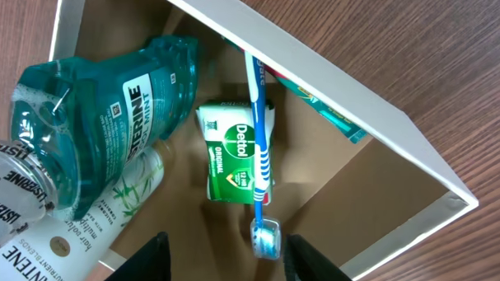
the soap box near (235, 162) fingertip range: 0.117 m
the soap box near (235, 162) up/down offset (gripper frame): 0.027 m down
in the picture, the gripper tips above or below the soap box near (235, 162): below
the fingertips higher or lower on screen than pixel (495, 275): higher
